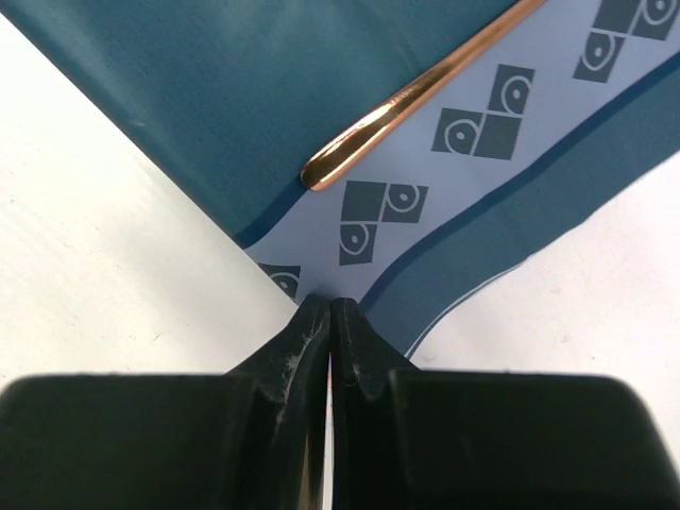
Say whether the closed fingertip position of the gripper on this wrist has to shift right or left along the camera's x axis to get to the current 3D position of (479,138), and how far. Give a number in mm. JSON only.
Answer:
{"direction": "right", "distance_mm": 53}

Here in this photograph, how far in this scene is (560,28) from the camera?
0.451ft

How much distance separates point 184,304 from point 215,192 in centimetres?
5.1

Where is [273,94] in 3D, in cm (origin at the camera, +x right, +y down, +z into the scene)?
(-1.9, -4.8, 12.6)

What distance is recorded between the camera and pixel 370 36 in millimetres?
126

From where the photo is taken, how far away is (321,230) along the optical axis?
150 mm

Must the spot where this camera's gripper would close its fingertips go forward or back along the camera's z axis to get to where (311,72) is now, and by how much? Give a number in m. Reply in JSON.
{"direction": "back", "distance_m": 0.023}

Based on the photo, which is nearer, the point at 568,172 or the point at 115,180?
the point at 115,180

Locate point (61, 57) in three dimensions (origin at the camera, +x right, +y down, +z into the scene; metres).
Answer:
(-0.074, -0.052, 0.111)

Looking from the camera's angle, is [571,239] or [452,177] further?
[571,239]

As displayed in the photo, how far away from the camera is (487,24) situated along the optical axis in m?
0.133

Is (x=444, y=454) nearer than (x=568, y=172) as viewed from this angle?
Yes

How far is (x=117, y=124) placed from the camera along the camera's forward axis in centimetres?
12.1

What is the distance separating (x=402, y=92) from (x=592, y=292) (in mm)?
138

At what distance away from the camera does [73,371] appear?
16.5 centimetres

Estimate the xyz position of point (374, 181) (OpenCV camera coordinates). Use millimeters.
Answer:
(13, -25, 147)

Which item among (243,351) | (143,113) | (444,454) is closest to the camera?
(444,454)

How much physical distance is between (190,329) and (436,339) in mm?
107

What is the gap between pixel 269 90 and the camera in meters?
0.125

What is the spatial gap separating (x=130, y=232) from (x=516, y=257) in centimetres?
15.1

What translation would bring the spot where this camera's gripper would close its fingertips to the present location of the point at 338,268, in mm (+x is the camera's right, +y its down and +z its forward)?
(3, -12, 8)

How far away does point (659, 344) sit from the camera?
0.224 m

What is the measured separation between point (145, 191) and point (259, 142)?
0.043 metres

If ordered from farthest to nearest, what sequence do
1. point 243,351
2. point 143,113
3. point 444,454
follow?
point 243,351
point 143,113
point 444,454

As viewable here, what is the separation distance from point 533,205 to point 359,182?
73 mm

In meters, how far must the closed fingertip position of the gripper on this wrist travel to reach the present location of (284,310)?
0.028

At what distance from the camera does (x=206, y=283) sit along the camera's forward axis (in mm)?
158
